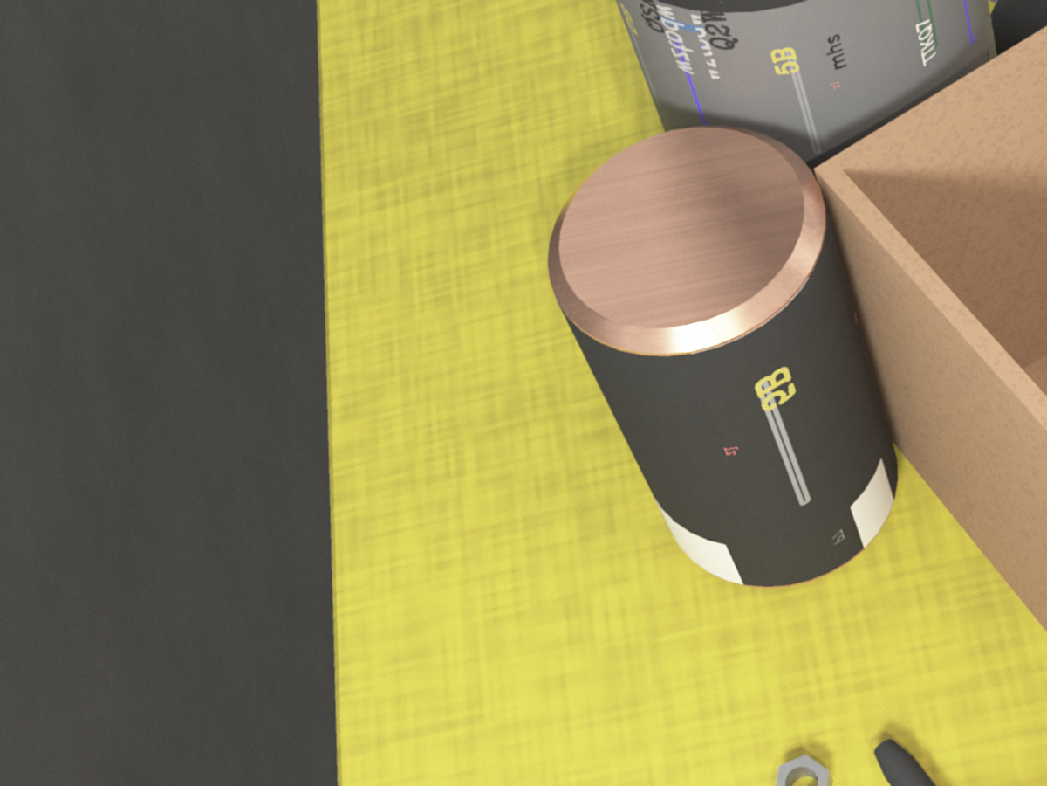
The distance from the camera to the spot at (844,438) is 47.5 cm.
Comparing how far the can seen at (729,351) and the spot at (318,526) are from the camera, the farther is the spot at (318,526).
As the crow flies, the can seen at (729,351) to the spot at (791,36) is 7.2 cm.
